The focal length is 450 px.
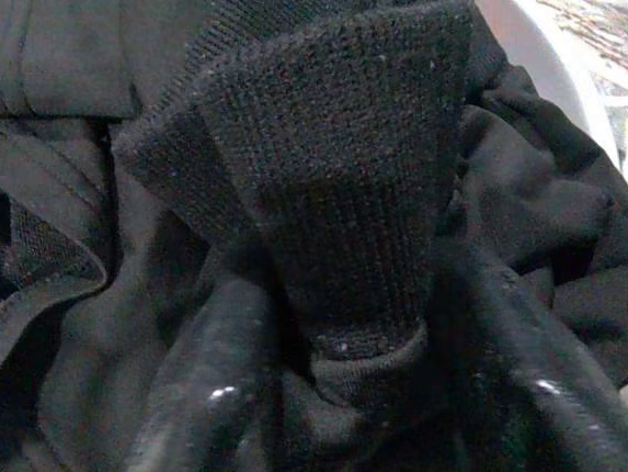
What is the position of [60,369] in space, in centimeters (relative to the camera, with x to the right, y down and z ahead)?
(-6.4, 3.4, 11.4)

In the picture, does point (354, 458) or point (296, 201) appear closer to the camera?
point (296, 201)

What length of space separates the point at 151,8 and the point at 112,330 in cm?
8.5

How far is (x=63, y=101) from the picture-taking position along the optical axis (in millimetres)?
124

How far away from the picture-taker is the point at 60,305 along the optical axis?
0.393 ft

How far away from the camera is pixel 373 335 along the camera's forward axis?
72mm

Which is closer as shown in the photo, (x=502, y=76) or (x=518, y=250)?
(x=518, y=250)

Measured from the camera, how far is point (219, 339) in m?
0.06

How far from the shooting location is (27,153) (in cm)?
12.6

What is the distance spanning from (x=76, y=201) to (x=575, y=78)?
24.5 centimetres

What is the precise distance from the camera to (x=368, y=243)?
0.201 ft

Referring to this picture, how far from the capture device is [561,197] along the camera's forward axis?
141 millimetres

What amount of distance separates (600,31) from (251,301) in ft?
4.48

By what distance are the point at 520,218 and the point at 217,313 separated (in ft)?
0.34

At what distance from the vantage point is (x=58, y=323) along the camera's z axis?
118mm

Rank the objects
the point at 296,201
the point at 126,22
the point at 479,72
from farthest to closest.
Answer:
the point at 479,72
the point at 126,22
the point at 296,201

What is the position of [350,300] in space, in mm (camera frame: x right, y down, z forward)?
(6, 10, 69)

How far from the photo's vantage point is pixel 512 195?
139mm

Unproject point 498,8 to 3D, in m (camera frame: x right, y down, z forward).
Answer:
(0.109, -0.135, 0.256)

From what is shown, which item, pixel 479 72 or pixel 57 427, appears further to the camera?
pixel 479 72

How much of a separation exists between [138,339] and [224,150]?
0.08m

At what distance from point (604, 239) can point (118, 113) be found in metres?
0.15

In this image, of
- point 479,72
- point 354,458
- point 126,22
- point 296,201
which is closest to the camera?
point 296,201
